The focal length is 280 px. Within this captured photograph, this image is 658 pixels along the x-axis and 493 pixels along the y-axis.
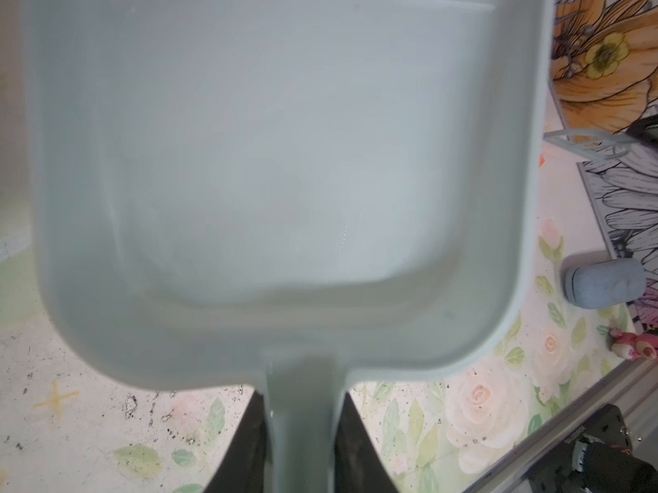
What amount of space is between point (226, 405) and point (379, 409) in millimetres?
178

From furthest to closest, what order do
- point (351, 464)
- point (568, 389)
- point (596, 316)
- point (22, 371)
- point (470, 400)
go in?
point (596, 316), point (568, 389), point (470, 400), point (22, 371), point (351, 464)

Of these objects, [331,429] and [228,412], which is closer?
[331,429]

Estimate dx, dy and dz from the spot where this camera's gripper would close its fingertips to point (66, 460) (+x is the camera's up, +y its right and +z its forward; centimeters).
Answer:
(-12.7, -21.9, 12.9)

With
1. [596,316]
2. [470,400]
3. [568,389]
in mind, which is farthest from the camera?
[596,316]

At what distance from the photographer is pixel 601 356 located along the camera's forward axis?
0.501 meters

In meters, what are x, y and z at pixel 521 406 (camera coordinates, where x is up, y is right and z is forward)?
(-0.208, 0.266, 0.426)

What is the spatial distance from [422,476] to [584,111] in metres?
0.669

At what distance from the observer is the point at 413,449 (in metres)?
0.353

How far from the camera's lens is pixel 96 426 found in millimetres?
234

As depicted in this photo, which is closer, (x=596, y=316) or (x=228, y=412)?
(x=228, y=412)

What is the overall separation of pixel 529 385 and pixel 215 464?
1.413ft

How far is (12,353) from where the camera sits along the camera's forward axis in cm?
21.5

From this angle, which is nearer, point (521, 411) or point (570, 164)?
point (521, 411)

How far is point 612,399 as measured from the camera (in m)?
0.486

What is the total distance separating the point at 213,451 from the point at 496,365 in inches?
14.82

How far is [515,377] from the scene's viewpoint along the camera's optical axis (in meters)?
0.427

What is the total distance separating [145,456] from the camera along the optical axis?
0.809ft

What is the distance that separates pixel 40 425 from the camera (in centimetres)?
21.9

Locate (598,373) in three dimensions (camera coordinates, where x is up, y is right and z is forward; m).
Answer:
(-0.188, 0.423, 0.495)

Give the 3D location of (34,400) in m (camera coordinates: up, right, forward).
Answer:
(-0.126, -0.256, 0.219)

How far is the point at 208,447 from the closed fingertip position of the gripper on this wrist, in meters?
0.246

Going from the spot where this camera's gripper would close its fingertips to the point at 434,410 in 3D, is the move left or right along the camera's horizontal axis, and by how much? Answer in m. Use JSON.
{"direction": "right", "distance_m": 0.141}

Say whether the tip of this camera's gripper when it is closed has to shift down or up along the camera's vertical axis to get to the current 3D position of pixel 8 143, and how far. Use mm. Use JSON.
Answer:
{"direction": "up", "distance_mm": 139}

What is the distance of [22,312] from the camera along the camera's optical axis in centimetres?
22.0

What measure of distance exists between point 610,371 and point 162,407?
66.3 centimetres

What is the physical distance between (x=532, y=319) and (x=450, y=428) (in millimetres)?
201
